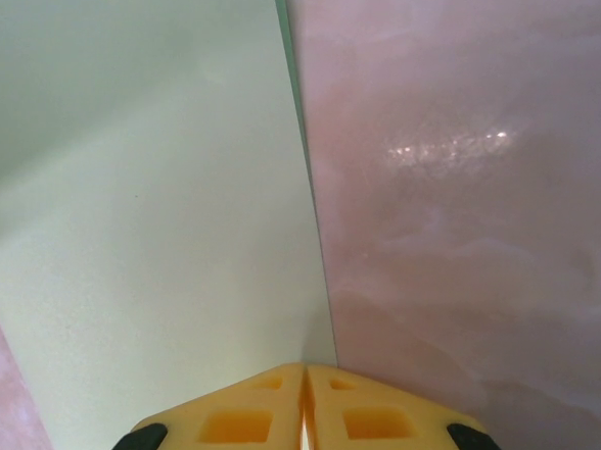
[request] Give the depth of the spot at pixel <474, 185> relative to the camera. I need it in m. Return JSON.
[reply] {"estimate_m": 0.064}
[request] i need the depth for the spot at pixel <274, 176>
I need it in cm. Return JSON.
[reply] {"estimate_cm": 8.5}
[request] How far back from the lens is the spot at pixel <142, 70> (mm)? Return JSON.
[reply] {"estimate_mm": 98}
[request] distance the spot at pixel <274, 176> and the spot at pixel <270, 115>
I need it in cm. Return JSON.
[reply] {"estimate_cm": 1.2}
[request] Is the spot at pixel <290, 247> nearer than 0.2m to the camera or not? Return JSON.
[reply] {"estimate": true}
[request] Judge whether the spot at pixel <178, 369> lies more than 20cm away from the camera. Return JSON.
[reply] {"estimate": false}
